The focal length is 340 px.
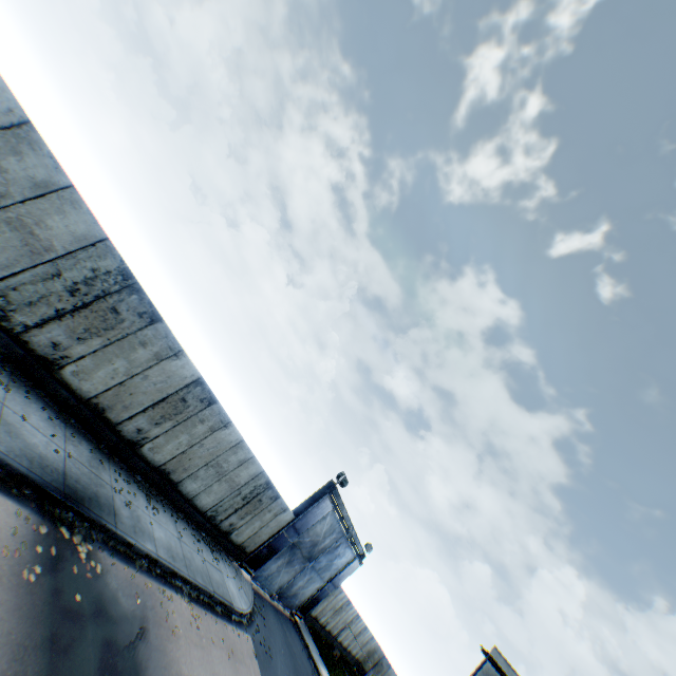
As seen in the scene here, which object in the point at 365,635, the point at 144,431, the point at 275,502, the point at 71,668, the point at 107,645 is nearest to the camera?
the point at 71,668

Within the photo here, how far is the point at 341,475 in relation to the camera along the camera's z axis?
1911cm

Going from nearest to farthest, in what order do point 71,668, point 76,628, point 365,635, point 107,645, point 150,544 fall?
point 71,668 → point 76,628 → point 107,645 → point 150,544 → point 365,635

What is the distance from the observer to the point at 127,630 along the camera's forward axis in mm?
7074

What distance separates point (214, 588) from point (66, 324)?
411 inches

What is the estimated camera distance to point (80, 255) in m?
7.98

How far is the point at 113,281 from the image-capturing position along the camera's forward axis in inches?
338

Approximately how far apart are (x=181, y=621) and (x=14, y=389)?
24.4 feet

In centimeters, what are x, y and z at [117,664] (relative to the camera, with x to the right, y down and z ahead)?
(-411, 609, 630)

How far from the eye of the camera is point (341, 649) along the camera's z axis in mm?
33625

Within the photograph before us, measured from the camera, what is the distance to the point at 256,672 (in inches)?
474

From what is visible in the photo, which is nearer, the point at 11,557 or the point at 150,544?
the point at 11,557

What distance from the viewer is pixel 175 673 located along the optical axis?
7.77 m

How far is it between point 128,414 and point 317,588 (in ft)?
68.4

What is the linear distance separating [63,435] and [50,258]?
4417 millimetres

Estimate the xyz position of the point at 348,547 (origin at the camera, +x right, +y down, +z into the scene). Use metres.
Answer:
(0.70, 14.57, 23.48)

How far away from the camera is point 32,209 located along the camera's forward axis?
7.17 metres

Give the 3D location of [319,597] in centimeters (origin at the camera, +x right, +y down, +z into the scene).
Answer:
(-132, 1858, 2422)

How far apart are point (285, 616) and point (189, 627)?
1502 cm

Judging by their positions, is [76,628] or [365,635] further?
[365,635]

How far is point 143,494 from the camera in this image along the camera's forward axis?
11.1 metres

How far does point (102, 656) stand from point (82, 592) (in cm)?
116
